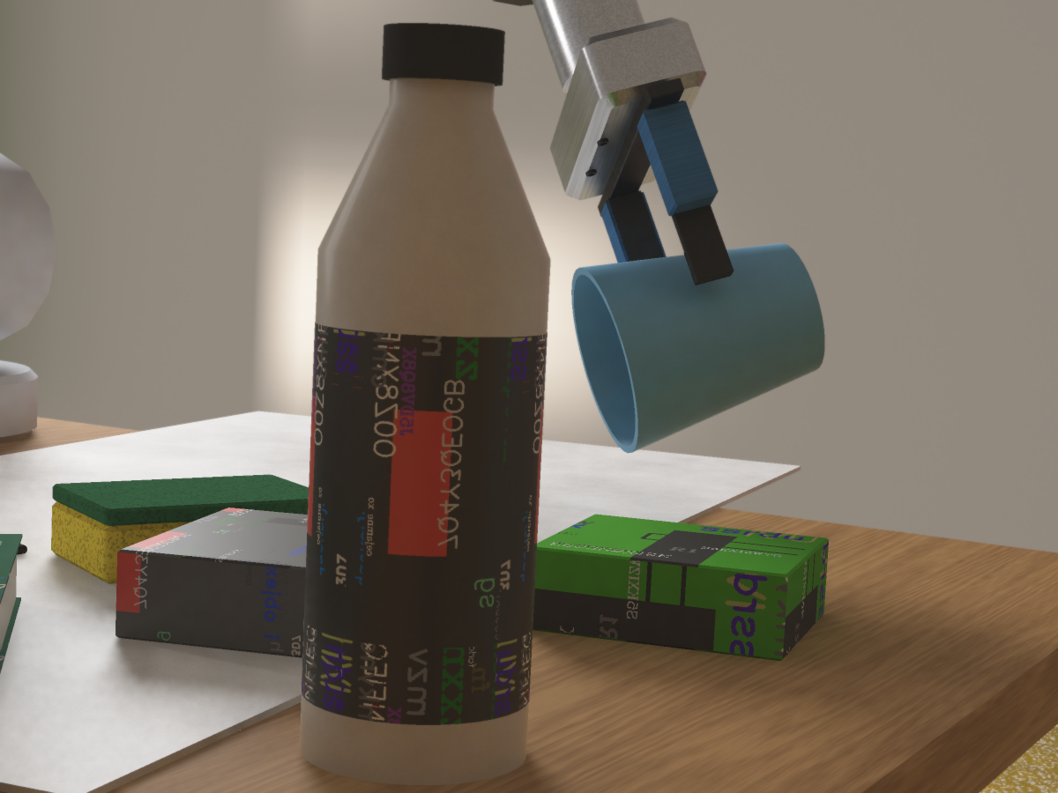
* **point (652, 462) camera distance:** 1.032 m
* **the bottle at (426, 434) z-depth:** 0.455 m
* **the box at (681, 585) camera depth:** 0.615 m
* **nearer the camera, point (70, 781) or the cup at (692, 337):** point (70, 781)
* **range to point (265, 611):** 0.574 m
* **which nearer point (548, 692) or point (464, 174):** point (464, 174)
